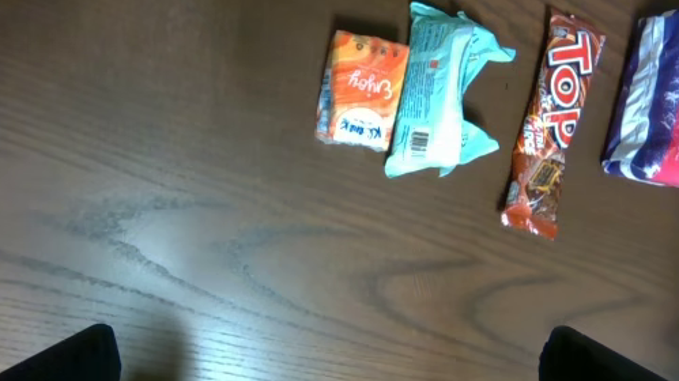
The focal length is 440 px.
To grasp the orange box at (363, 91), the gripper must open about 2.1 inches.
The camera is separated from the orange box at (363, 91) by 11.7 inches.
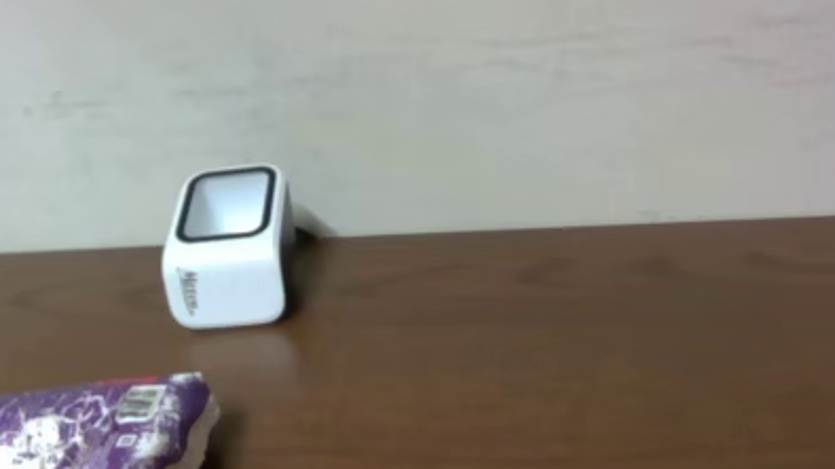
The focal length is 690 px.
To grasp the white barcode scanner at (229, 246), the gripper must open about 3.6 inches.
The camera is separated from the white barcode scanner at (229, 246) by 19.2 inches.
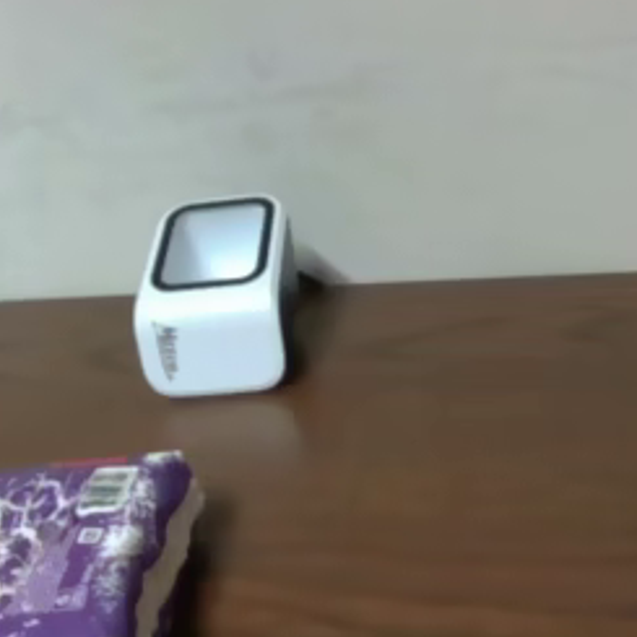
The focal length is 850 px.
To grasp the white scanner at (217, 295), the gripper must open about 3.6 inches.
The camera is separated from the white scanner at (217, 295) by 19.2 inches.
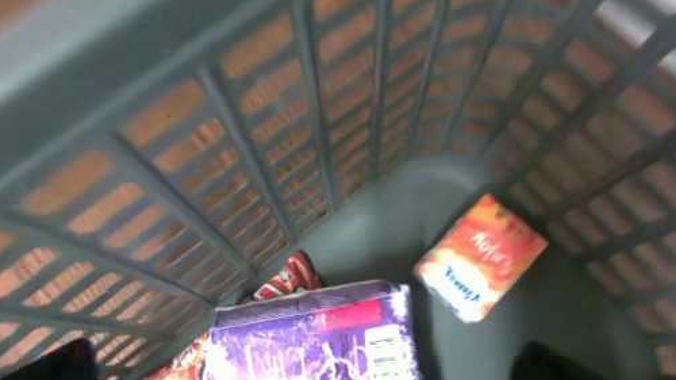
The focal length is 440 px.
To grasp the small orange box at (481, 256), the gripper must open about 2.2 inches.
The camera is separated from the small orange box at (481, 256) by 11.8 inches.
